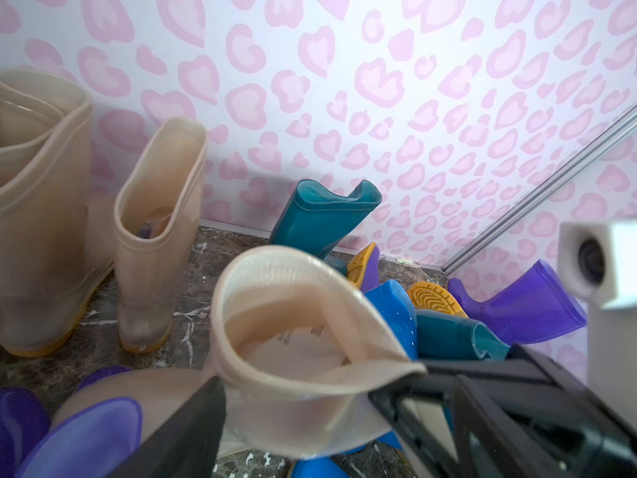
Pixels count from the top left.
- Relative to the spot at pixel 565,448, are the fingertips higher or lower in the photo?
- The fingertips are higher in the photo.
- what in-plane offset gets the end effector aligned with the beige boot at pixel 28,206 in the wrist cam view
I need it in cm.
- It needs 21.3 centimetres left and 2.3 centimetres up.
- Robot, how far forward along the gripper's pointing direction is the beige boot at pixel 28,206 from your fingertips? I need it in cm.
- Roughly 11.2 centimetres ahead of the tips.
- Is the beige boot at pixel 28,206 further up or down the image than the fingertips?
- In the image, the beige boot at pixel 28,206 appears further up.
